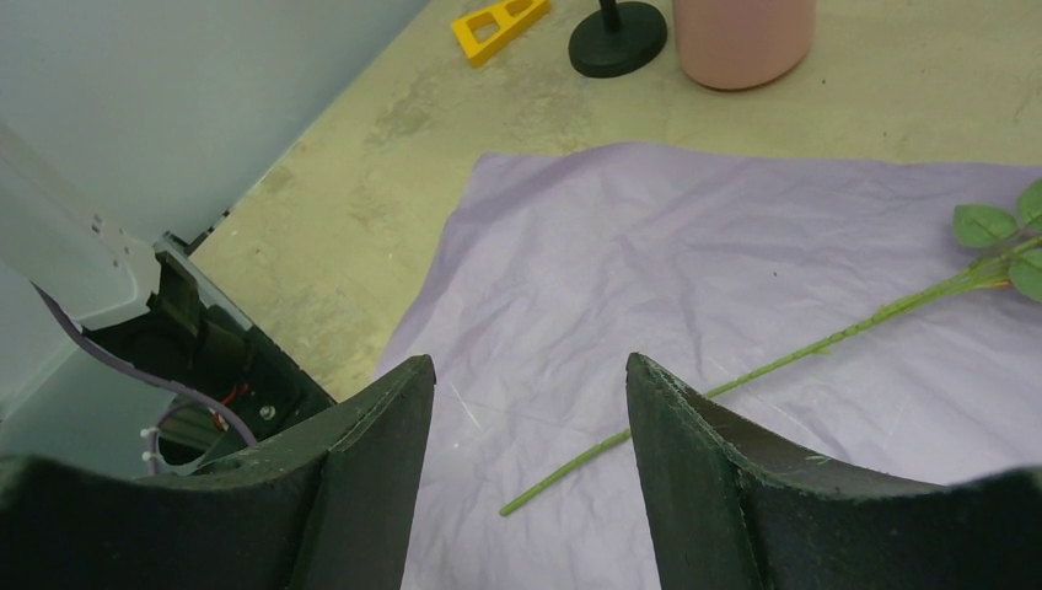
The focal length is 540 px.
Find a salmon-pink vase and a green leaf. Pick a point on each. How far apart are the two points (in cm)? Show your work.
Salmon-pink vase: at (744, 37), depth ~ 45.5 cm
Green leaf: at (982, 221), depth ~ 34.1 cm
Difference across the image ~ 20.7 cm
Depth difference = 45.5 - 34.1 = 11.4 cm
Straight-line distance = sqrt(difference across the image**2 + depth difference**2) = sqrt(20.7**2 + 11.4**2) = 23.6 cm
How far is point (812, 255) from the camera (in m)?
0.405
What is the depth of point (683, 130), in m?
0.505
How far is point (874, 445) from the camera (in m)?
0.332
